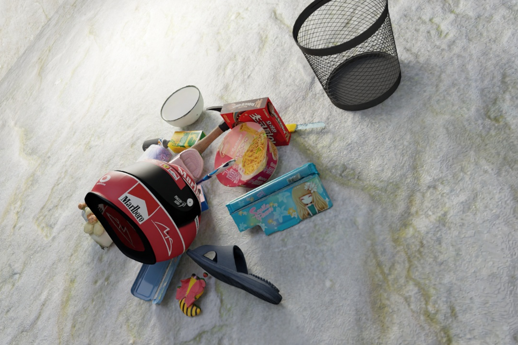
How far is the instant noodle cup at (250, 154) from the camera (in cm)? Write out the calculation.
Edge pixels: (246, 121), (247, 187)
Physical size ≈ 17.1 cm
Size in pixels = √((247 - 246)² + (187 - 121)²) = 66 px
Focal length ≈ 440 px
Distance from the camera = focal length · physical size / size in pixels = 440 · 17.1 / 66 = 114.0 cm
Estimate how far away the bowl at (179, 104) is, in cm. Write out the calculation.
Edge pixels: (160, 108), (203, 108)
Physical size ≈ 14.1 cm
Size in pixels = 203 - 160 = 43 px
Distance from the camera = focal length · physical size / size in pixels = 440 · 14.1 / 43 = 144.3 cm
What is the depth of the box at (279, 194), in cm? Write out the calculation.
Edge pixels: (236, 225), (322, 183)
Physical size ≈ 22.7 cm
Size in pixels = √((322 - 236)² + (225 - 183)²) = 96 px
Distance from the camera = focal length · physical size / size in pixels = 440 · 22.7 / 96 = 104.0 cm
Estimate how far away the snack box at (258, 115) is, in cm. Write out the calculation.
Edge pixels: (221, 108), (291, 134)
Physical size ≈ 19.7 cm
Size in pixels = √((291 - 221)² + (134 - 108)²) = 75 px
Distance from the camera = focal length · physical size / size in pixels = 440 · 19.7 / 75 = 115.6 cm
